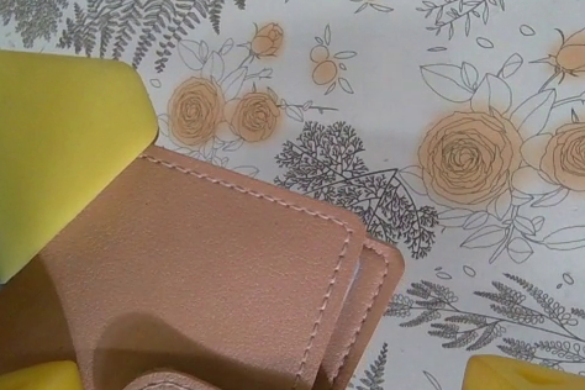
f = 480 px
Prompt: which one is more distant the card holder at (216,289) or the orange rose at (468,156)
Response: The orange rose, I'd say.

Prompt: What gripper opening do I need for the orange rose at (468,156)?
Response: That'd be about 3.9 cm.

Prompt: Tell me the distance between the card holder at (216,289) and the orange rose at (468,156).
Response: It comes to 14.4 cm.

